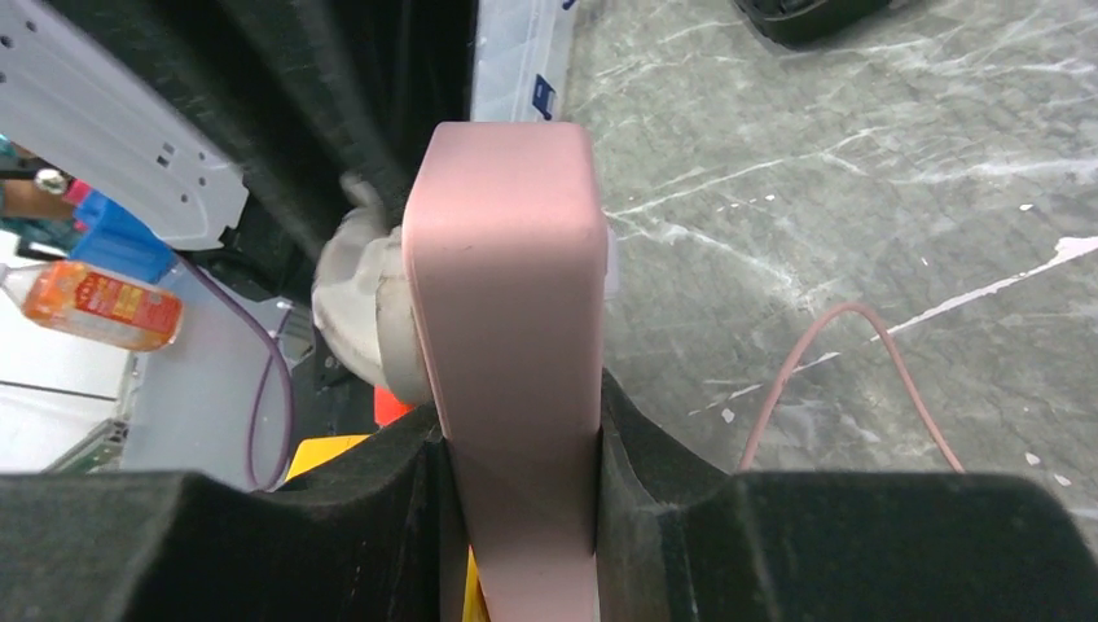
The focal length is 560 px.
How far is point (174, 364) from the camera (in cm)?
72.8
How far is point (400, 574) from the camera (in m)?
0.075
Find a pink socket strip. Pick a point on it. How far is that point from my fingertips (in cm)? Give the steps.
Where the fingertips would meet: at (537, 379), depth ≈ 14.9 cm
Pink socket strip: at (505, 223), depth ≈ 7.3 cm
Forward = object depth - fingertip depth = 7.3 - 14.9 = -7.6 cm
Right of the fingertips ≈ -0.1 cm
Down from the fingertips ≈ -3.0 cm
Straight-line distance = √(forward² + right² + down²) = √((-7.6)² + (-0.1)² + (-3.0)²) = 8.2 cm
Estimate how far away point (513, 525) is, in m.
0.113
